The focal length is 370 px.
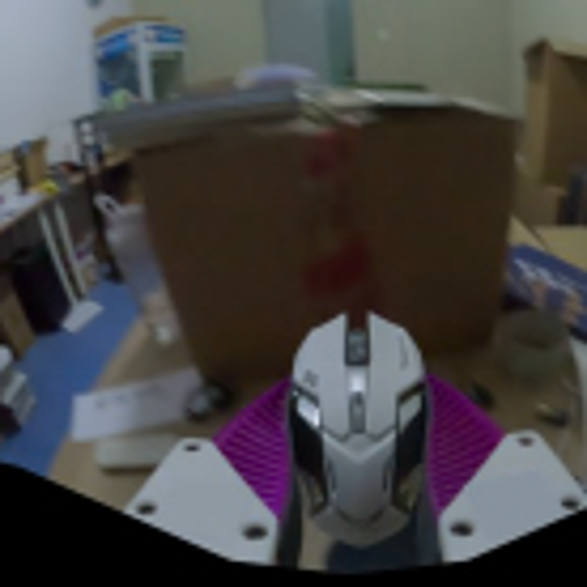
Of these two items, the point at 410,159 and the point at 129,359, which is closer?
the point at 410,159

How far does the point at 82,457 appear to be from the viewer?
390 mm

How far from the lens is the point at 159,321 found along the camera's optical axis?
57.1 centimetres

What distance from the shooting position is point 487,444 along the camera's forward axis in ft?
0.301

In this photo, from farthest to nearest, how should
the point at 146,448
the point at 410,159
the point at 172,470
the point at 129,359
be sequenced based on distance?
the point at 129,359, the point at 146,448, the point at 410,159, the point at 172,470

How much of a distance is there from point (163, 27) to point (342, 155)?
3.514 m

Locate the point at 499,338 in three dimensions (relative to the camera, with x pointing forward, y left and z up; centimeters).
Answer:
(43.4, -26.6, -6.7)

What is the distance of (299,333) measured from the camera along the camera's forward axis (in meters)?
0.447

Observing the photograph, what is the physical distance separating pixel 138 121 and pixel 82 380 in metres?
1.620

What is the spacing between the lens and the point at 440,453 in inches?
3.72

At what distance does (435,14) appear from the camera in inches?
102.38

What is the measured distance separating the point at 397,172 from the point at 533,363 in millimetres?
290

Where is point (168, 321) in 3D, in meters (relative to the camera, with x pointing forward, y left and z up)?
(0.576, 0.202, -0.049)

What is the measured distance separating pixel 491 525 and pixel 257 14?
155.99 inches

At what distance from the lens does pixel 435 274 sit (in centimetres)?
40.2

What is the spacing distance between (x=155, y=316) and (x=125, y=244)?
0.129 m

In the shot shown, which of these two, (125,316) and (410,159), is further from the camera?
(125,316)

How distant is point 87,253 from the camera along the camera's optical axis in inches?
94.92

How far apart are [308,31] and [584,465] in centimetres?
377.3

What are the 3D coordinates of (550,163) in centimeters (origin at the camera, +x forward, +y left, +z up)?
(155.5, -136.7, 66.1)

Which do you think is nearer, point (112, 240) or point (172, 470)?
point (172, 470)

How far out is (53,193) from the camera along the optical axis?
186.5 cm

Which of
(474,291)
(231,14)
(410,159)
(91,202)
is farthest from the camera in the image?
(231,14)
